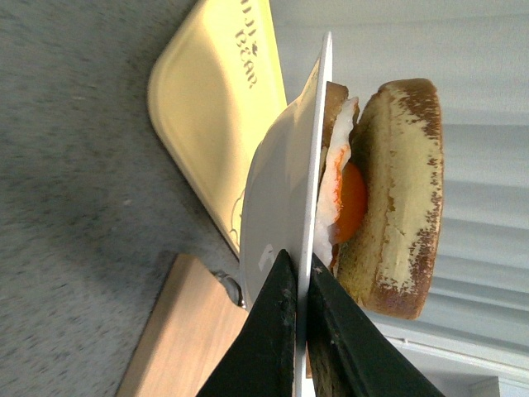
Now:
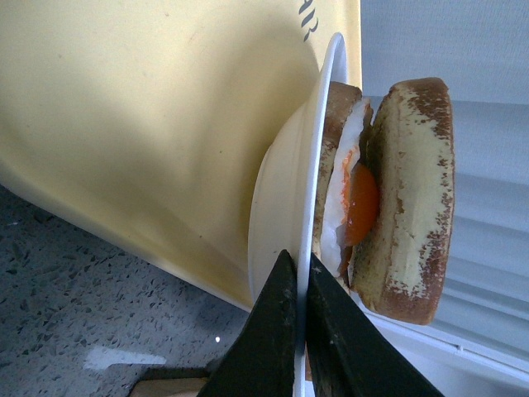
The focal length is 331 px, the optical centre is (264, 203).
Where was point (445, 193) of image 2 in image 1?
moved
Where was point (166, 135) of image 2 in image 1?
[192, 131]
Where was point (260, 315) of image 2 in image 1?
on the gripper
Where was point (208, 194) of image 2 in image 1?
[207, 163]
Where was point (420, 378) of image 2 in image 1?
on the gripper
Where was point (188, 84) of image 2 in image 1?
[199, 111]
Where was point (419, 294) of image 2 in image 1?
moved
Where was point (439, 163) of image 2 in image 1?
moved
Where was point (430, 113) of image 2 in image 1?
moved
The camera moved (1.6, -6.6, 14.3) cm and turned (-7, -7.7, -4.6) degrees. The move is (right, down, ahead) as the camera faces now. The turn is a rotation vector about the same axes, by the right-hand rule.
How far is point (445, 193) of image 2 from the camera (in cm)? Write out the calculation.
Match in image 1: it moved, so can't triangulate
Estimated depth: about 10.7 cm
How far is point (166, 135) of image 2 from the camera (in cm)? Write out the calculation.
Match in image 1: (192, 131)
Lens distortion: small
Without the rotation = (192, 131) rotated by (7, 7.7, 4.6) degrees = (244, 85)
Shift in x = 244 - 166 = 78 px
Pixels from centre = 244 - 264 = -20 px
Depth = (focal length * move right - pixels from centre * move ahead) / shift = (331 * 1.6 - (-20) * 14.3) / 78 = (529.6 - (-286)) / 78 = 815.6 / 78 = 10.5 cm
